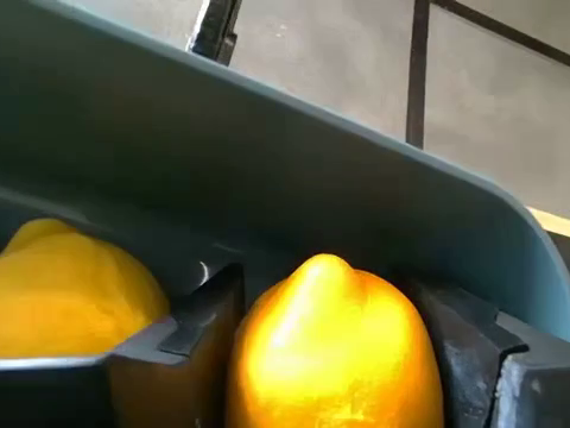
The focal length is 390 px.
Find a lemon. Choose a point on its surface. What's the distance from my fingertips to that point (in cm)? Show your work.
Where the fingertips would meet: pixel (330, 279), depth ~ 10.9 cm
Lemon: pixel (331, 346), depth ~ 7.4 cm
Ahead = object depth - fingertip depth = 7.4 - 10.9 = -3.5 cm
Right of the fingertips ~ -0.3 cm
Down from the fingertips ~ 0.7 cm
Distance = sqrt(ahead**2 + right**2 + down**2) = sqrt((-3.5)**2 + (-0.3)**2 + 0.7**2) = 3.6 cm
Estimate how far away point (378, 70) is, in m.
1.326
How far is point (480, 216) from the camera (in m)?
0.105
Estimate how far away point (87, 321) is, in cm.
8.3
